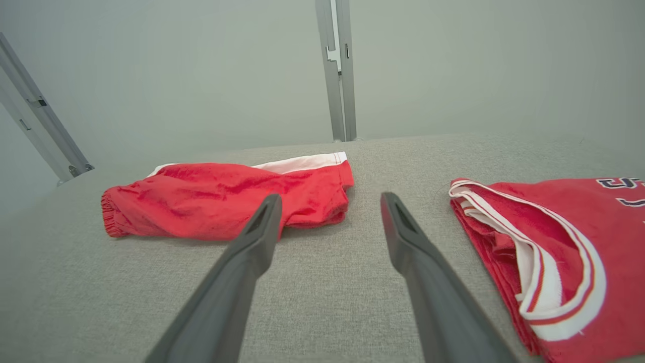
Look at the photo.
Operator: Can you tell how much farther the camera is from the spot at pixel x=402, y=66 than from the spot at pixel x=512, y=259?
1) 0.447 metres
2) 0.926 metres
Robot: 1
Operator: Can you tell how much farther the camera is from the spot at pixel x=546, y=112 than from the spot at pixel x=354, y=144?
1) 0.203 metres
2) 0.389 metres
3) 0.748 metres
4) 1.438 metres
Robot: 1
Operator: Can you tell how much farther the camera is from the spot at pixel x=159, y=63 than from the spot at pixel x=44, y=199?
1) 0.135 metres
2) 0.038 metres
3) 0.071 metres
4) 0.256 metres
Robot: 4
Operator: Is the gap between the camera and the spot at pixel x=224, y=17 smaller than 0.28 metres?
1) No
2) Yes
Robot: 1
Operator: If you measured straight from the spot at pixel x=402, y=66 to the spot at pixel x=224, y=17 with a ruler, what would you get?
1) 1.820 metres
2) 3.554 metres
3) 0.477 metres
4) 0.932 metres
Robot: 3
